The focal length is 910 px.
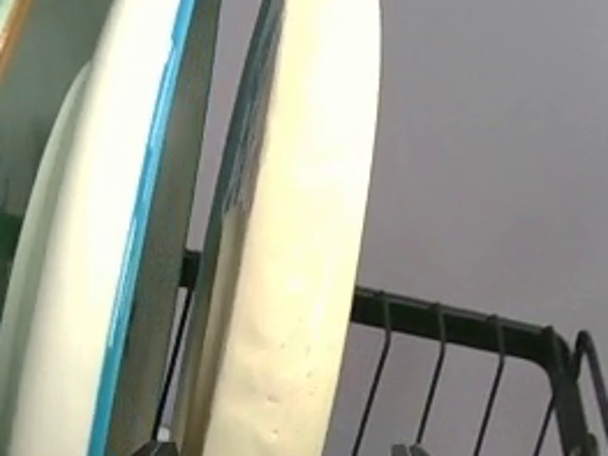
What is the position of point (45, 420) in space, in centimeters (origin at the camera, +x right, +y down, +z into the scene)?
(-3.6, 2.6, 12.3)

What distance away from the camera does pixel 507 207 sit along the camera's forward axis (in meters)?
0.467

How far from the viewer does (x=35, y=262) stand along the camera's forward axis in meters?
0.138

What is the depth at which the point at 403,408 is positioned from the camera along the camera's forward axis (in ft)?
1.787

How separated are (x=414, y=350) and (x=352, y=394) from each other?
51 millimetres

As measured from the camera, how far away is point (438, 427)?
1.766ft

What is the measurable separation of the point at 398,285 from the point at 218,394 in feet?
1.292

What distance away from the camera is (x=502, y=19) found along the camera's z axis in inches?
16.73

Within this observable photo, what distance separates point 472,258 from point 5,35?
373 mm

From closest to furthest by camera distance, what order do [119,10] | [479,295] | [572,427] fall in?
[119,10] < [572,427] < [479,295]

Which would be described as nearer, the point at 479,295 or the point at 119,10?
the point at 119,10

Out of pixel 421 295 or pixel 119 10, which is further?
pixel 421 295

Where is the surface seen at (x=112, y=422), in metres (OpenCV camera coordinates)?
(-0.027, 0.027, 0.125)

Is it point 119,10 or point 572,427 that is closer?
point 119,10

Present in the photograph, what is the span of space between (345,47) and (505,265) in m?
0.356

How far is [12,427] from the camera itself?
130 mm

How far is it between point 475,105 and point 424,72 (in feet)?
0.096

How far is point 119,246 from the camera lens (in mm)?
127

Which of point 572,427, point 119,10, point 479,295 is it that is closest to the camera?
point 119,10

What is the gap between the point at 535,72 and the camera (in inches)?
16.96

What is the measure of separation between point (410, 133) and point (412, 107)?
0.014 meters

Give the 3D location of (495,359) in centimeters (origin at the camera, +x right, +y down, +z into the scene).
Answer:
(10.9, 7.5, 50.8)

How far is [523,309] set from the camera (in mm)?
490
